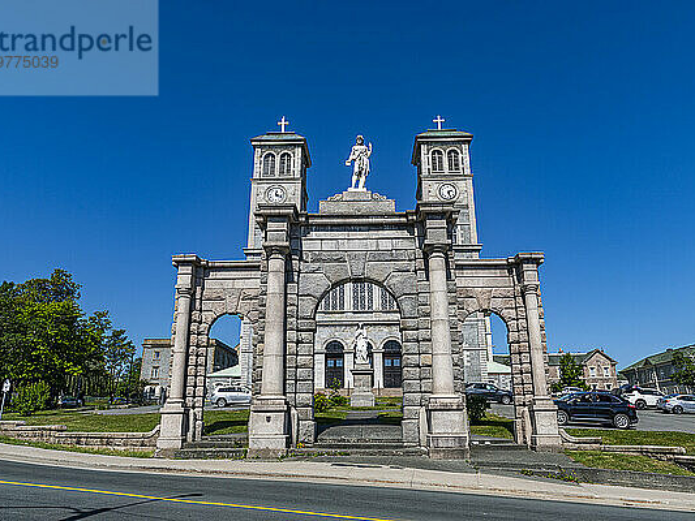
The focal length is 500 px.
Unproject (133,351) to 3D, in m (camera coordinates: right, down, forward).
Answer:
(-26.80, 11.37, 62.55)

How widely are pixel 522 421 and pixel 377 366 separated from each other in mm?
39288

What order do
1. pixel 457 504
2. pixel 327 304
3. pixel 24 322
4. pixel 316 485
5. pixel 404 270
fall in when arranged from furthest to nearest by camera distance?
pixel 327 304 → pixel 24 322 → pixel 404 270 → pixel 316 485 → pixel 457 504

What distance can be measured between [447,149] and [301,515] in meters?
62.9

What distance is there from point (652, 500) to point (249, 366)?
5359 centimetres

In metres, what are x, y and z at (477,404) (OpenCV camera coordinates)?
(6.08, 6.71, 23.04)

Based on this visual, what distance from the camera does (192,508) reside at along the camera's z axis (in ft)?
27.3

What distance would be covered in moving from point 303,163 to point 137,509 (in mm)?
62635

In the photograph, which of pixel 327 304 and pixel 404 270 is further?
pixel 327 304

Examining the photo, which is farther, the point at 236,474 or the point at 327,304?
the point at 327,304

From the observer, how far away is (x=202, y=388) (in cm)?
1772

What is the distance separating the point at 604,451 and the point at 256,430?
34.9 feet

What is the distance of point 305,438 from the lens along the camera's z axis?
1512 cm

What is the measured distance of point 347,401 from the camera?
39.8 metres

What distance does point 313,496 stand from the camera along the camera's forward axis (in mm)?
9610

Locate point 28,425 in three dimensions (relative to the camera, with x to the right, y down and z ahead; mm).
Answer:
(-12954, 6692, 20283)

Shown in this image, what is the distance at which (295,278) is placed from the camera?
53.7 feet

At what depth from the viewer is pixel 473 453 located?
47.2 feet

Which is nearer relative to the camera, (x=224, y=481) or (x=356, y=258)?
(x=224, y=481)

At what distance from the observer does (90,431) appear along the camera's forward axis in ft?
62.9

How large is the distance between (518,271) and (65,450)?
16.8 metres

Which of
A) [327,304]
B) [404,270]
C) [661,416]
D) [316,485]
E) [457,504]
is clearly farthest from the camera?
[327,304]

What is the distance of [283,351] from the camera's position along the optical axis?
50.3 feet
